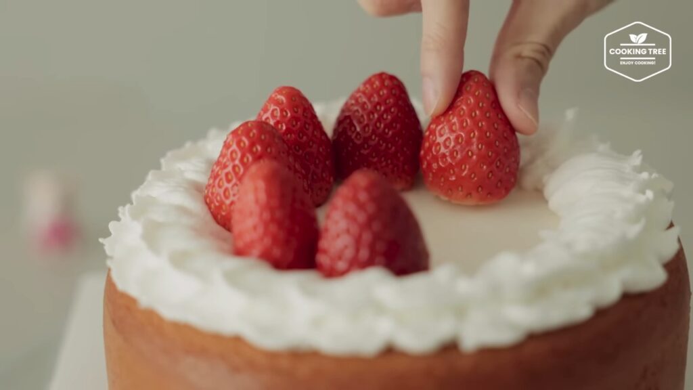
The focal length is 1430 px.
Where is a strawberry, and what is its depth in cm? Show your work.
Position in the image: (471, 147)
Opposite edges: (467, 204), (475, 71)
Apparent size = sqrt((475 - 467)**2 + (204 - 71)**2) = 133 px
True size ~ 3.9 cm
Depth = focal length * true size / apparent size = 1430 * 3.9 / 133 = 41.9 cm
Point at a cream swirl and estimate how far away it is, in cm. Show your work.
Position in the image: (385, 302)
Opposite edges: (115, 277), (676, 244)
Apparent size = sqrt((676 - 115)**2 + (277 - 244)**2) = 562 px
True size ~ 14.3 cm
Depth = focal length * true size / apparent size = 1430 * 14.3 / 562 = 36.4 cm
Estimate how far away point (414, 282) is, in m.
0.35
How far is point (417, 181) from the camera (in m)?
0.44
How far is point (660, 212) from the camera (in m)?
0.40
